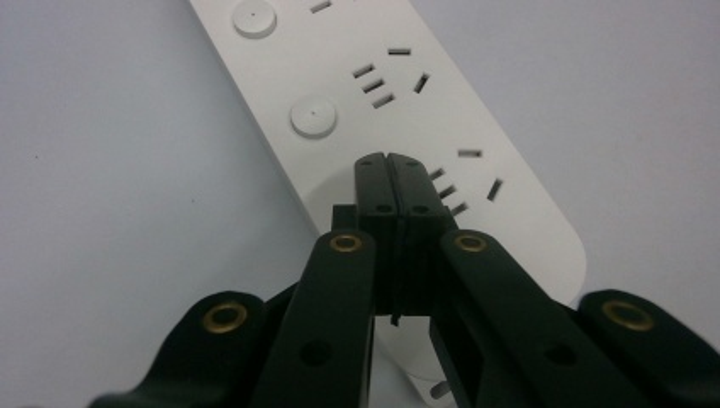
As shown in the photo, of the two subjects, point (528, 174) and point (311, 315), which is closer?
point (311, 315)

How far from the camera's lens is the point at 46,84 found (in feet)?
0.50

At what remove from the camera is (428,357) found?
0.298ft

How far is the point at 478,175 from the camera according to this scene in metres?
0.12

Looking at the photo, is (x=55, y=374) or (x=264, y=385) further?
(x=55, y=374)

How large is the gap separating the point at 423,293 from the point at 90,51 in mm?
173

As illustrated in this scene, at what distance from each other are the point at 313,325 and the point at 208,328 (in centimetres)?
1.8

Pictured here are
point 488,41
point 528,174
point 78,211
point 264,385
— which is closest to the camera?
point 264,385

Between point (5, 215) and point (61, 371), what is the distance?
0.209ft

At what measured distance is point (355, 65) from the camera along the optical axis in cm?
12.4

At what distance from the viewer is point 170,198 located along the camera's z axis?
0.466ft

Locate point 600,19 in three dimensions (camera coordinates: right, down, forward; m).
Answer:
(0.112, -0.086, 0.171)

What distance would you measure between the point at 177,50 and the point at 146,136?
0.04 metres

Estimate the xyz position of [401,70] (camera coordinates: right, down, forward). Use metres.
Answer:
(0.014, -0.045, 0.125)

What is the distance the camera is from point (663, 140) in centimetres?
15.5

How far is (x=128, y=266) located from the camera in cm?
13.5

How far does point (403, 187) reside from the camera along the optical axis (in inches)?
3.48

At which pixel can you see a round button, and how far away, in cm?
(313, 118), 11.7 cm
